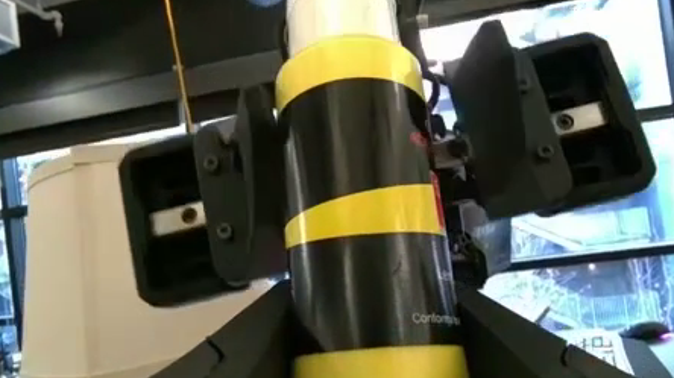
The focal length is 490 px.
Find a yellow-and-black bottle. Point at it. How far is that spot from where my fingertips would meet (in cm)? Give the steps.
Where the fingertips would meet: at (368, 301), depth ≈ 11.0 cm
Yellow-and-black bottle: at (363, 198), depth ≈ 9.0 cm
Forward = object depth − fingertip depth = 9.0 − 11.0 = -2.0 cm
Right of the fingertips ≈ -0.3 cm
Down from the fingertips ≈ -2.2 cm
Straight-line distance = √(forward² + right² + down²) = √((-2.0)² + (-0.3)² + (-2.2)²) = 3.0 cm
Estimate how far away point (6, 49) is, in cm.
326.4
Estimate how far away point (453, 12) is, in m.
3.154
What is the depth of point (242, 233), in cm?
16.1
